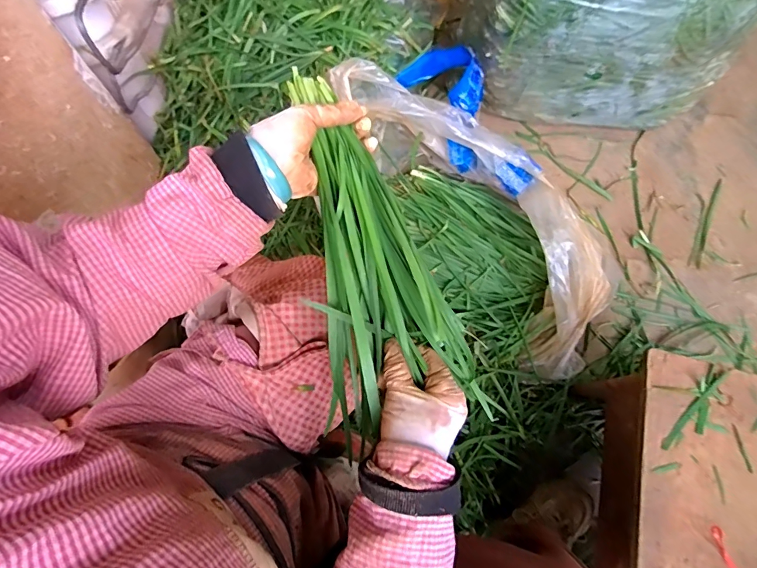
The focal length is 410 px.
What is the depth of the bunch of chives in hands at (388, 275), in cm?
35.2
